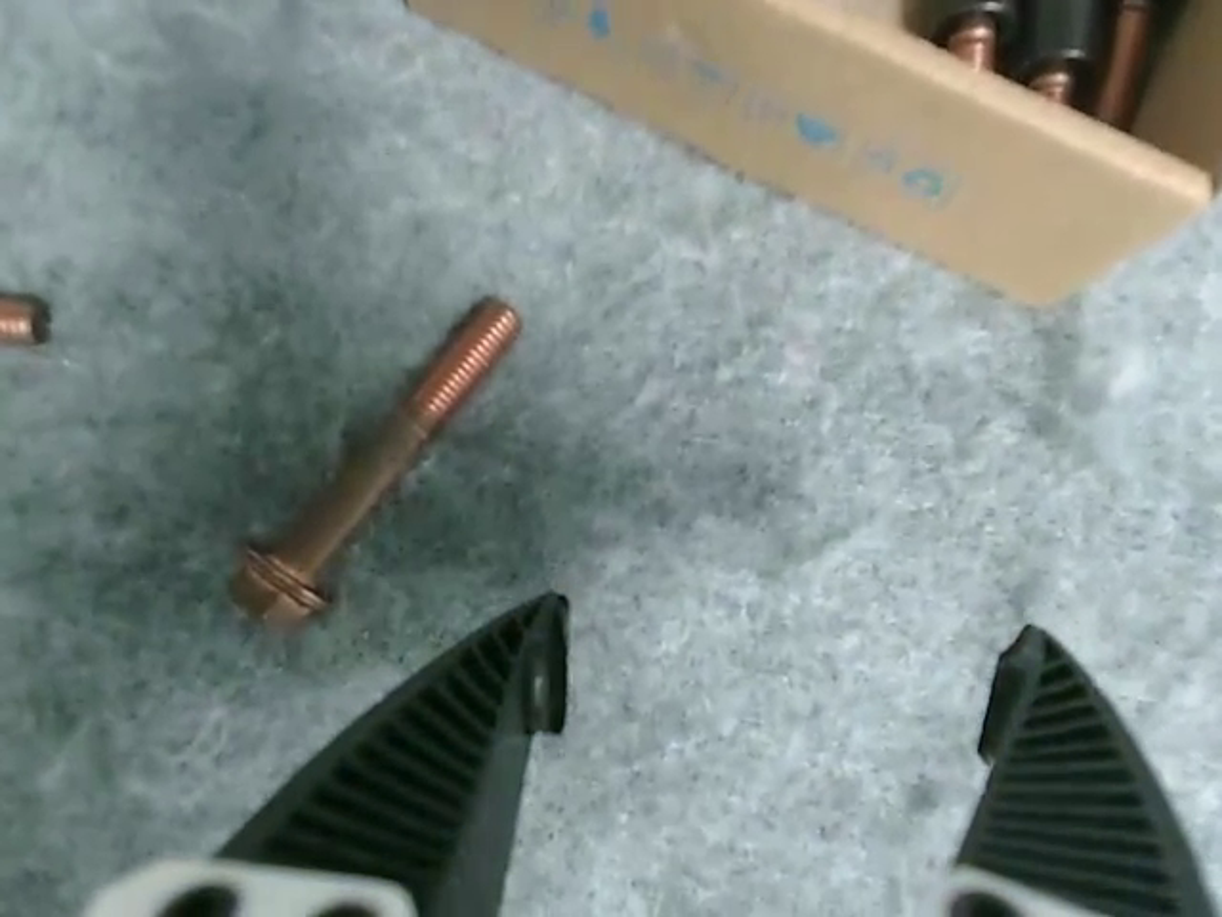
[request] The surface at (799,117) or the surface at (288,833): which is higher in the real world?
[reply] the surface at (288,833)
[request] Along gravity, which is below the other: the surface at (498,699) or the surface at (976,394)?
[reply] the surface at (976,394)
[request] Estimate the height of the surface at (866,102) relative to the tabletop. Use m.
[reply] approx. 0.036 meters
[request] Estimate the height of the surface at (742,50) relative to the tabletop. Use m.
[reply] approx. 0.034 meters
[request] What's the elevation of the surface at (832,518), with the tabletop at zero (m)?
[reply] approx. 0.000 meters
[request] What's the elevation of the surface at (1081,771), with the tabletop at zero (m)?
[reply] approx. 0.076 meters
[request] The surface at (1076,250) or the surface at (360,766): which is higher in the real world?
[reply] the surface at (360,766)
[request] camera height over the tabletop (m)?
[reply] approx. 0.169 meters
